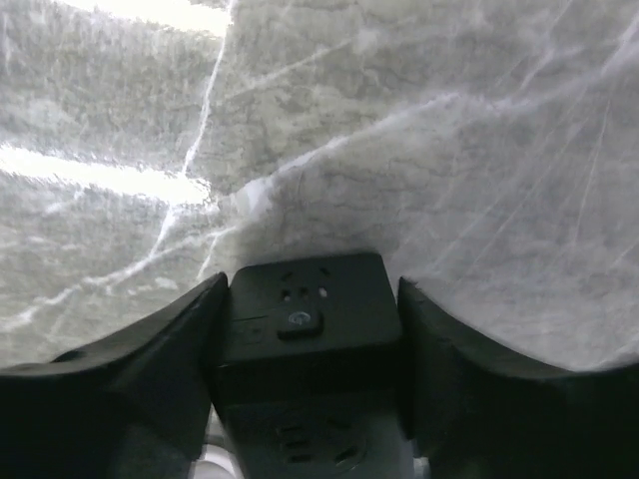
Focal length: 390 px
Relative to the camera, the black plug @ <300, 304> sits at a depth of 0.13 m.
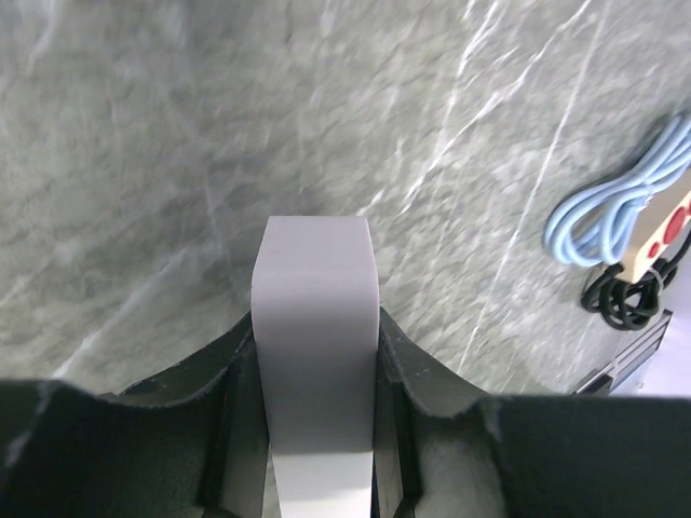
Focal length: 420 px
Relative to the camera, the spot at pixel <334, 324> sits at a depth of 0.10 m.
